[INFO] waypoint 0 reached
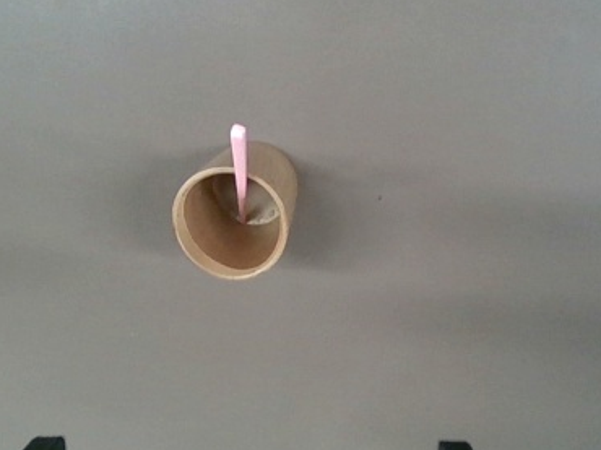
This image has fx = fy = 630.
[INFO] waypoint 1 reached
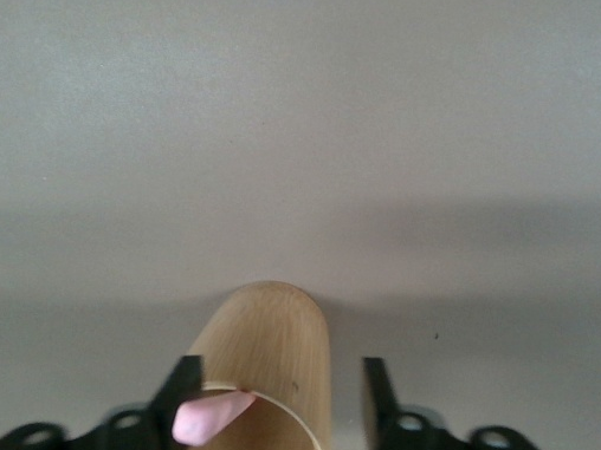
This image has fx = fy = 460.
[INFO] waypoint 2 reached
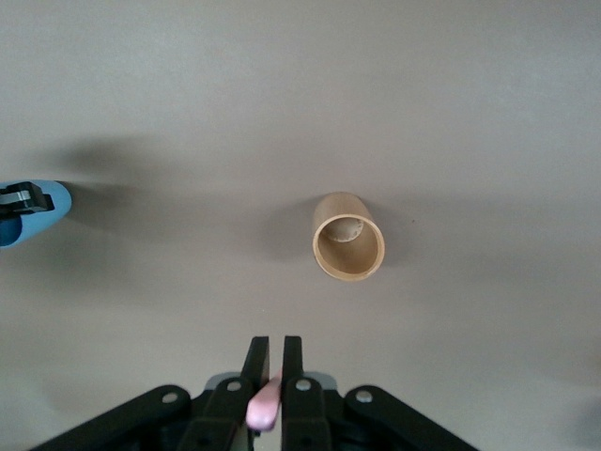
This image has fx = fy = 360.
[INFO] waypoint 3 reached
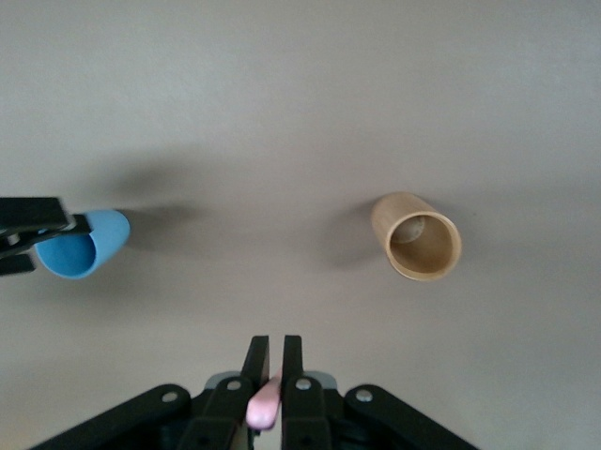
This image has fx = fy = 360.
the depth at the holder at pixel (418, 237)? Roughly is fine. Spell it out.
fifty centimetres
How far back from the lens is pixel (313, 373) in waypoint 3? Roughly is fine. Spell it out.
thirteen centimetres
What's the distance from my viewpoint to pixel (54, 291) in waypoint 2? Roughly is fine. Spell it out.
fifty-seven centimetres
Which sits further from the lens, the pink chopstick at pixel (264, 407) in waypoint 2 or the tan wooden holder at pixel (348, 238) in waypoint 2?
the tan wooden holder
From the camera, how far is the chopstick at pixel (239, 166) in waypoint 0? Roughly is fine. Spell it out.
forty-three centimetres
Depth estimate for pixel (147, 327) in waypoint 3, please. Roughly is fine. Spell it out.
fifty-eight centimetres
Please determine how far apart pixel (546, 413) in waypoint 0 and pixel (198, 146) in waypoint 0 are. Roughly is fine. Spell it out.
forty-one centimetres
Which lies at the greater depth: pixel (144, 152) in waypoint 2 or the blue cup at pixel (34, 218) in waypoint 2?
pixel (144, 152) in waypoint 2
